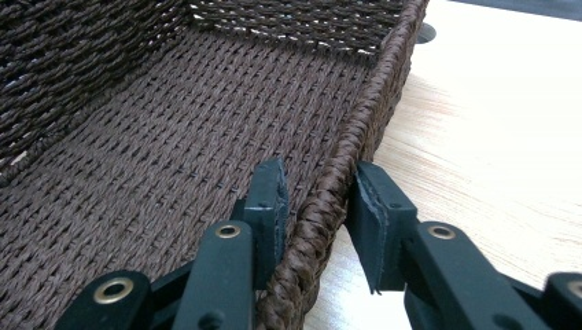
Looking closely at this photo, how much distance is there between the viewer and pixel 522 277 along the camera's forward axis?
0.178 m

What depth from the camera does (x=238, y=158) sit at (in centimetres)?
23.4

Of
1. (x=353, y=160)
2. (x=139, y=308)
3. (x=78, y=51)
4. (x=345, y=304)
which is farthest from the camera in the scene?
(x=78, y=51)

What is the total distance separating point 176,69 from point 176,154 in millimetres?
112

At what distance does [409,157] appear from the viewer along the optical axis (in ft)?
0.775

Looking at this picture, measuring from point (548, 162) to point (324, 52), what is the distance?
206mm

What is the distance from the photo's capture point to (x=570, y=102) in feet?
0.835

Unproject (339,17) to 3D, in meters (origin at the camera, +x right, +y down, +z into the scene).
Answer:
(0.046, -0.137, 0.277)

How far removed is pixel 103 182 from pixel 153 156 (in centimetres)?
4.2

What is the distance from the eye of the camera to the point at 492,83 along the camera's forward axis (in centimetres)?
27.7

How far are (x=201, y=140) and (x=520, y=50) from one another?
328 millimetres

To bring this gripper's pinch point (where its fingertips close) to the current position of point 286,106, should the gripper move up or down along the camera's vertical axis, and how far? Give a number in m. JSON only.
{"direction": "up", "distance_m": 0.057}

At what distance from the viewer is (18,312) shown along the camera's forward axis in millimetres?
179

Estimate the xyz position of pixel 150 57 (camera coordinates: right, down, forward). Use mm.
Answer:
(-150, -115, 317)

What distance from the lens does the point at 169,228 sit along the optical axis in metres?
0.204

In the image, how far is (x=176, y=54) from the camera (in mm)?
317

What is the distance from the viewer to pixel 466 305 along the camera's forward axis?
0.162ft

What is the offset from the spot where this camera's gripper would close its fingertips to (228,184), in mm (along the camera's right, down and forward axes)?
(-54, 8, 108)

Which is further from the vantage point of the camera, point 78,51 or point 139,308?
point 78,51

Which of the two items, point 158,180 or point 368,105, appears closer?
point 368,105

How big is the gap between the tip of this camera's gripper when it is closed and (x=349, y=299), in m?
0.104

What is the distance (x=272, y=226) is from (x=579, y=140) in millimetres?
280

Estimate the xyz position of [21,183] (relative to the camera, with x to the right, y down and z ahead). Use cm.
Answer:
(-21.6, 1.5, 23.8)

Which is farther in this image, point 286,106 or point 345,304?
point 286,106

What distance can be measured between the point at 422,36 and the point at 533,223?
0.226 m

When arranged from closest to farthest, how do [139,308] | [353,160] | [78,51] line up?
[139,308] < [353,160] < [78,51]

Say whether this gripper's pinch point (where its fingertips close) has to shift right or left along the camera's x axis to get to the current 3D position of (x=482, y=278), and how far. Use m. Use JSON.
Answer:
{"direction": "right", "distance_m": 0.027}
